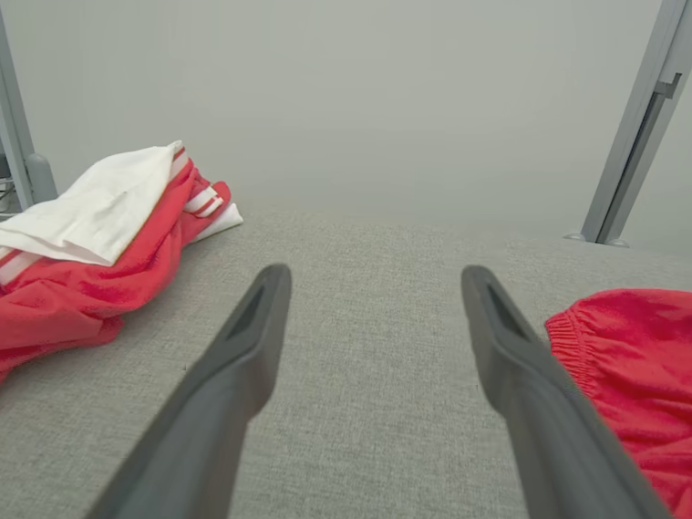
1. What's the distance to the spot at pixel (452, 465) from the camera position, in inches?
8.0 inches
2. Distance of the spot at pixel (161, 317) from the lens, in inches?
11.4 inches
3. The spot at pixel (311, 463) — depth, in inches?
8.1 inches
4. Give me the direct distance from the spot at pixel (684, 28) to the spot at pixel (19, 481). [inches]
31.1 inches
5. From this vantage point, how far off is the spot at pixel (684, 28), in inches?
21.1 inches
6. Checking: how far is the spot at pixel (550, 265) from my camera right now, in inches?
14.4 inches
